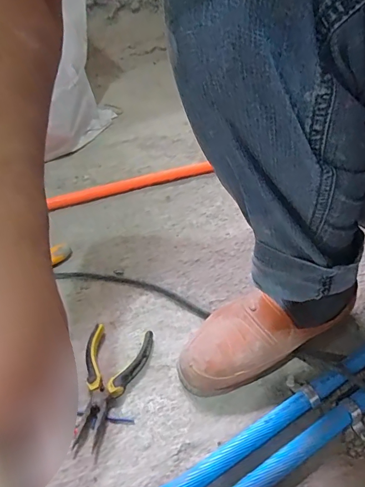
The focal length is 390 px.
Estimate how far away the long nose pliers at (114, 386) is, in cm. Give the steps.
Edges: (104, 328), (73, 455)
True span across the line of sight: about 15.7 cm
Span in the image = sqrt((104 - 73)^2 + (455 - 328)^2) = 131 px
Distance from the camera = focal length * true span / span in the image = 390 * 15.7 / 131 = 46.7 cm
